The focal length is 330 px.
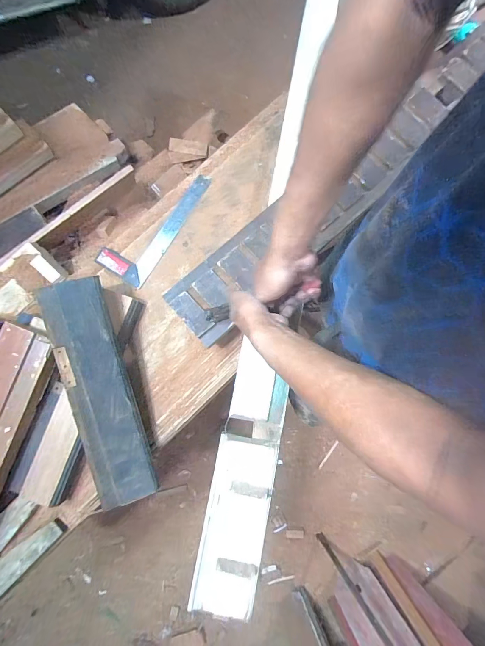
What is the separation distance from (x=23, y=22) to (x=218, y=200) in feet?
5.893

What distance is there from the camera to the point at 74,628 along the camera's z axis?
1.200 metres

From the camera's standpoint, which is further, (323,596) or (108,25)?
(108,25)

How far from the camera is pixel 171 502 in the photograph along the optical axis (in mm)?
1252

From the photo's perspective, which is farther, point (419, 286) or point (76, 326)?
point (76, 326)

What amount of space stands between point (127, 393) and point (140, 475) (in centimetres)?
16.2

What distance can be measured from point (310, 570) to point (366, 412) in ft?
3.989

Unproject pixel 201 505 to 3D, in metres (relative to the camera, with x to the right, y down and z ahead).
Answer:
(-0.157, 0.697, 1.249)

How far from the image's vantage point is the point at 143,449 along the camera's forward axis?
64.7 cm

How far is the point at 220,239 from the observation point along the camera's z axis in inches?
29.43

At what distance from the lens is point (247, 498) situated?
62.1 cm

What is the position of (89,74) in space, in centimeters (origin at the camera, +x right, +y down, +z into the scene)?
(-78.9, -128.0, 168.8)

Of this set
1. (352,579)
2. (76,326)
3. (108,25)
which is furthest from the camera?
(108,25)

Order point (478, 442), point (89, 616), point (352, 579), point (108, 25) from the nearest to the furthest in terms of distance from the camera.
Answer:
point (478, 442), point (352, 579), point (89, 616), point (108, 25)

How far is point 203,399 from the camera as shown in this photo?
2.303 ft

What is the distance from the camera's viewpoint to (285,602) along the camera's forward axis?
3.855 feet

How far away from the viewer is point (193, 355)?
71.7 cm

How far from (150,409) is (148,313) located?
0.209 meters

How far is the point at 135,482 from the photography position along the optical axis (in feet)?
2.072

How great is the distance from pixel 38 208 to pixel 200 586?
956mm

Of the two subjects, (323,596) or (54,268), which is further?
(323,596)

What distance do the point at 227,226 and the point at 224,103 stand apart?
1377 mm

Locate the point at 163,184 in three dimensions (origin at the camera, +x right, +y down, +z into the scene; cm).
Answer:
(-22.6, -39.6, 93.7)
